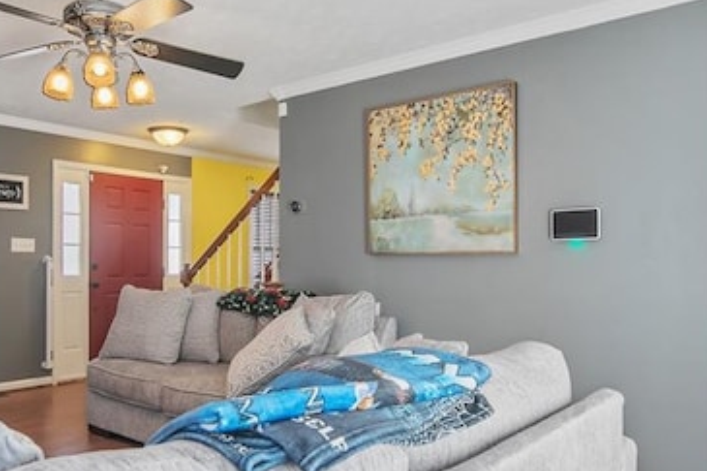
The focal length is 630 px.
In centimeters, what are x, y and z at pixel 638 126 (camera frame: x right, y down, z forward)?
(137, -53, 340)

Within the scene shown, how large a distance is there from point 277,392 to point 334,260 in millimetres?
3420

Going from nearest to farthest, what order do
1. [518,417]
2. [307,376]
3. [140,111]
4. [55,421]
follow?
1. [307,376]
2. [518,417]
3. [55,421]
4. [140,111]

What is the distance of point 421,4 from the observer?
3.36 m

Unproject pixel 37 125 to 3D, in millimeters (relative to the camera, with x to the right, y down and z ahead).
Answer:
(-2893, -1017, 5440)

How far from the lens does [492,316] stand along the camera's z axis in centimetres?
383

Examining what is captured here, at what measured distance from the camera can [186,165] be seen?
22.7 ft

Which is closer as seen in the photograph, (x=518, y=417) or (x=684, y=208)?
(x=518, y=417)

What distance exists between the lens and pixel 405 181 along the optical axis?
4.15 meters

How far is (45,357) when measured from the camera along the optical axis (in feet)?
18.0

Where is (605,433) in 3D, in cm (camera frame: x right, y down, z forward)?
(65, 53, 179)

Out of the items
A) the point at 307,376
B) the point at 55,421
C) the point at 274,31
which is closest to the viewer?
the point at 307,376

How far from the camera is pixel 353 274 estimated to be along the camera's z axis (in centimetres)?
444

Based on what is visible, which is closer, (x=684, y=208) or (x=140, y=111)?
(x=684, y=208)

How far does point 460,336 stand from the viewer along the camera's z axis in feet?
12.9

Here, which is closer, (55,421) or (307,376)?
(307,376)

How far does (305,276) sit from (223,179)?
309 cm

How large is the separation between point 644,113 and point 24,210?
4.82 m

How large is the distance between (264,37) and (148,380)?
2.11m

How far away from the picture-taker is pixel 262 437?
99 cm

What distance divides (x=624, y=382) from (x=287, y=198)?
2.54 metres

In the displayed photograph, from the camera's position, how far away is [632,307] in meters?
3.38

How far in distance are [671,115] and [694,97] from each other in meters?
0.11
